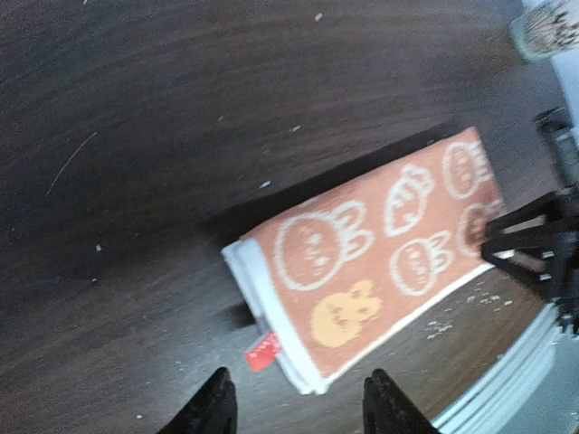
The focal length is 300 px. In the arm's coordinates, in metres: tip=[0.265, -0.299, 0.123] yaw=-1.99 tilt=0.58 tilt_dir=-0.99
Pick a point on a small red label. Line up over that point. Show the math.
Small red label: at (262, 354)
Going straight down, the gripper lands at: (244, 312)
Error right in the image ≈ 0.009 m
Error up in the image ≈ -0.025 m
Image right, in the arm's axes = (cos(yaw), sin(yaw)) = (cos(-1.99), sin(-1.99)) = (-0.407, -0.913)
Image up, in the arm's axes = (-sin(yaw), cos(yaw)) = (0.913, -0.407)
Move = error right * image right + error up * image up = 0.009 * (-0.407, -0.913) + (-0.025) * (0.913, -0.407) = (-0.026, 0.002) m
New position = tip + move = (0.265, -0.299) + (-0.026, 0.002) = (0.239, -0.297) m
Length of the move = sqrt((-0.026)^2 + 0.002^2) = 0.026 m
Lined up before the move (within 0.02 m)? 0.026 >= 0.02, so no
